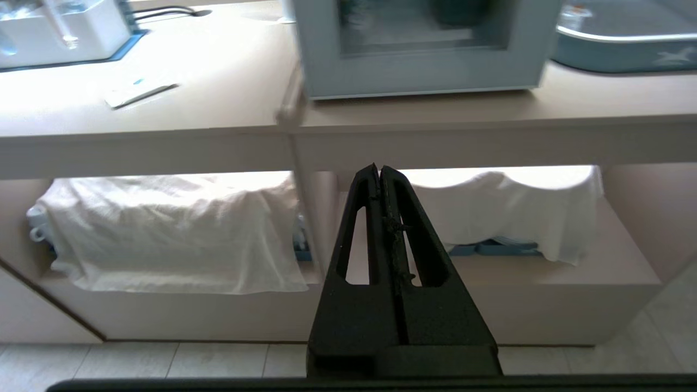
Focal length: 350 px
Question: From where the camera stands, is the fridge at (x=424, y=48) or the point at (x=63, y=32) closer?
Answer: fridge at (x=424, y=48)

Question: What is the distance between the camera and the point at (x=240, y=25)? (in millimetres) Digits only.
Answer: 938

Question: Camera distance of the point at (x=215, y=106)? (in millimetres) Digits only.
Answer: 633

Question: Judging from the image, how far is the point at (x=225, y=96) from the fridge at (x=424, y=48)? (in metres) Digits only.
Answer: 0.367

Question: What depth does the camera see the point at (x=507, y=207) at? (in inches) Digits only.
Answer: 32.7

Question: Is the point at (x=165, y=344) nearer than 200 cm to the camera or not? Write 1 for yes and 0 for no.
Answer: 1

